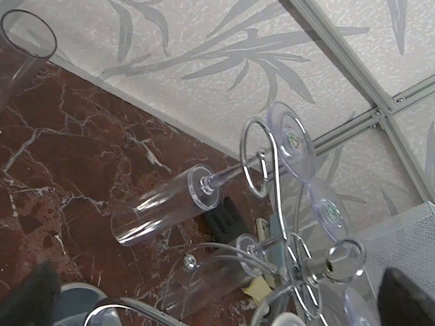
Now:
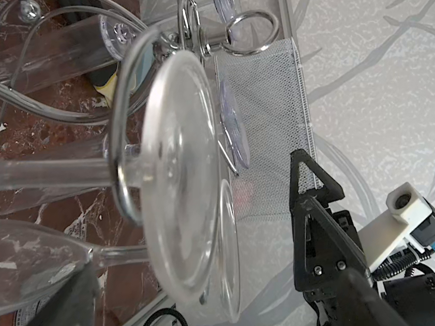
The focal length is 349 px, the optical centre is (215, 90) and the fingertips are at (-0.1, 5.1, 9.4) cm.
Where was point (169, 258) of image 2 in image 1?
out of view
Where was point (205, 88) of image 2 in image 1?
out of view
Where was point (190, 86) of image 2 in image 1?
out of view
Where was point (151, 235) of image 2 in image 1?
out of view
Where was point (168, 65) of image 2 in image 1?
[275, 324]
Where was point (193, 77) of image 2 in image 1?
out of view
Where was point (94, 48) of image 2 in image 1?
[238, 268]
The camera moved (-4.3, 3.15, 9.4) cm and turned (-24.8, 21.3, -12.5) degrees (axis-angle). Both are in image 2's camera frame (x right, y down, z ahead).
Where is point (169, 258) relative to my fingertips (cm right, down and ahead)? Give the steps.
Match in image 1: out of view, so can't triangulate
Estimated depth ≈ 9.3 cm
Right of the camera ≈ -1.2 cm
Down from the camera ≈ 4.2 cm
Offset = (right, down, depth) - fingertips = (-1.2, 4.2, 9.3) - (-0.1, 5.1, 9.4) = (-1.1, -0.9, -0.1) cm
Would closing now pinch that exact spot? yes
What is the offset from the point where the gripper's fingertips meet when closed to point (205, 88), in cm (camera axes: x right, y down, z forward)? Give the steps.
Match in image 1: out of view, so can't triangulate
Estimated depth ≈ 12.7 cm
Right of the camera = (x - centre x) * depth / focal length = (205 - 215) * 12.7 / 349 = -0.4 cm
Down from the camera = (y - centre y) * depth / focal length = (88 - 90) * 12.7 / 349 = -0.1 cm
Offset = (right, down, depth) - fingertips = (-0.4, -0.1, 12.7) - (-0.1, 5.1, 9.4) = (-0.3, -5.2, 3.3) cm
Would closing now pinch that exact spot? no
